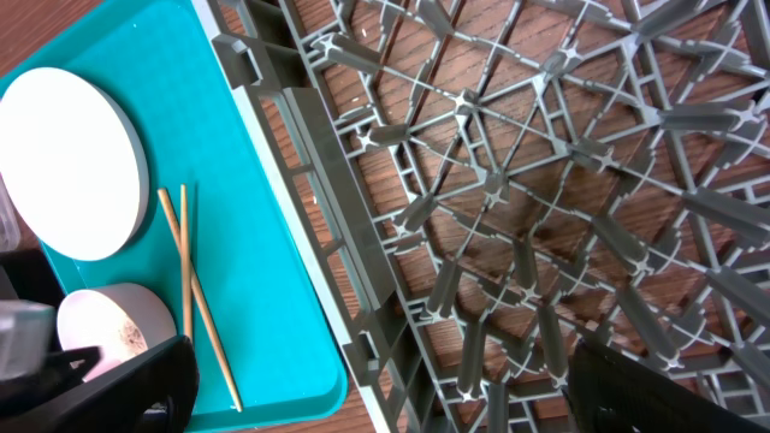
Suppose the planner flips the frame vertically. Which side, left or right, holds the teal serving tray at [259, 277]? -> Left.
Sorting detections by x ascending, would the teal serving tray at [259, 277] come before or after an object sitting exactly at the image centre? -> Before.
